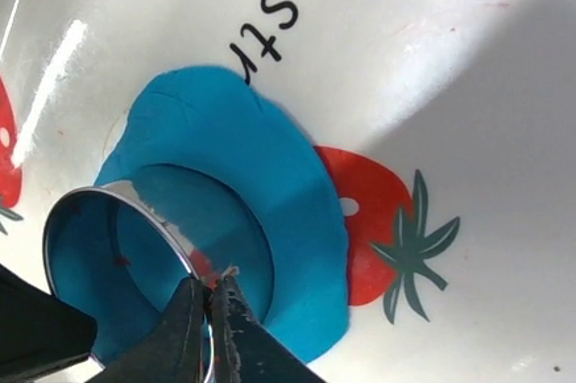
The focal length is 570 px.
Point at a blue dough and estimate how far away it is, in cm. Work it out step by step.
Position in the image: (204, 127)
Edges: (135, 100), (345, 282)
Size in the image = √((345 - 135)² + (282 - 100)²) = 278 px
Real size ≈ 8.5 cm
Depth = focal length × real size / size in the image = 570 × 8.5 / 278 = 17.4 cm
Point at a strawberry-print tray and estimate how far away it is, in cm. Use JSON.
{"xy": [504, 49], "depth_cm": 11.5}
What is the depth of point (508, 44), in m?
0.114
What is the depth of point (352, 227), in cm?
15.2
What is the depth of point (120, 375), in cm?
8.4
